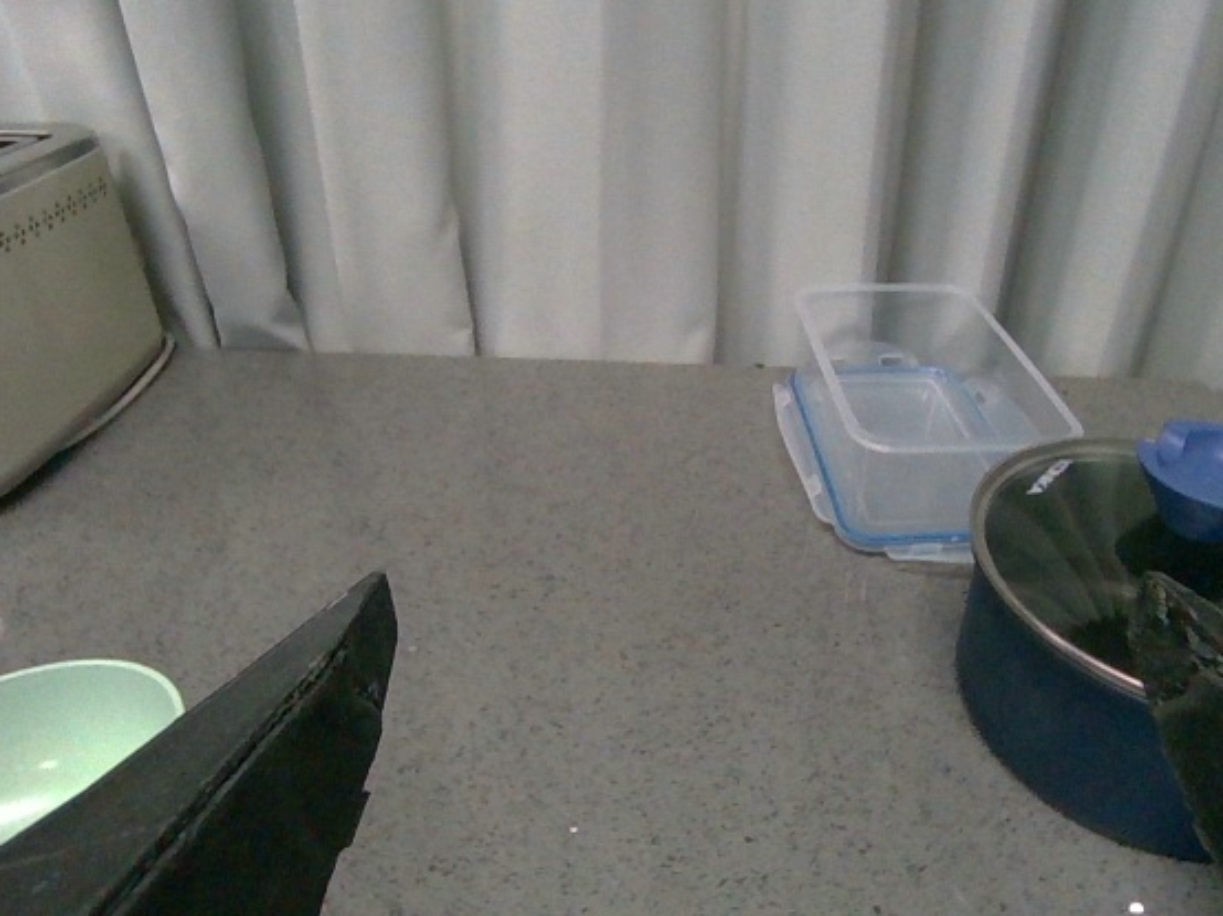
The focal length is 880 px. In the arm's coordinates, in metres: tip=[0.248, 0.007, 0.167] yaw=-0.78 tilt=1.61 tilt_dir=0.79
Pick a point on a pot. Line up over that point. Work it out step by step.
Pot: pixel (1065, 672)
Going straight down, the gripper lands: below the image
Error right in the image ~ 0.140 m
Error up in the image ~ 0.170 m
Image right, in the arm's axes = (cos(yaw), sin(yaw)) = (cos(-0.78), sin(-0.78)) = (0.711, -0.703)
Image up, in the arm's axes = (-sin(yaw), cos(yaw)) = (0.703, 0.711)
Move = error right * image right + error up * image up = 0.140 * (0.711, -0.703) + 0.170 * (0.703, 0.711) = (0.219, 0.022) m
New position = tip + move = (0.248, 0.007) + (0.219, 0.022) = (0.467, 0.029) m
Length of the move = sqrt(0.219**2 + 0.022**2) = 0.220 m
Lined up before moving (within 0.02 m)? 0.220 >= 0.02, so no
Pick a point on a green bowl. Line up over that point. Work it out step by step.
Green bowl: pixel (56, 727)
Going straight down, the gripper lands: below the image
Error right in the image ~ -0.266 m
Error up in the image ~ 0.177 m
Image right, in the arm's axes = (cos(yaw), sin(yaw)) = (cos(-0.78), sin(-0.78)) = (0.711, -0.703)
Image up, in the arm's axes = (-sin(yaw), cos(yaw)) = (0.703, 0.711)
Move = error right * image right + error up * image up = -0.266 * (0.711, -0.703) + 0.177 * (0.703, 0.711) = (-0.065, 0.313) m
New position = tip + move = (0.248, 0.007) + (-0.065, 0.313) = (0.183, 0.320) m
Length of the move = sqrt((-0.065)**2 + 0.313**2) = 0.320 m
Lined up before moving (within 0.02 m)? 0.320 >= 0.02, so no
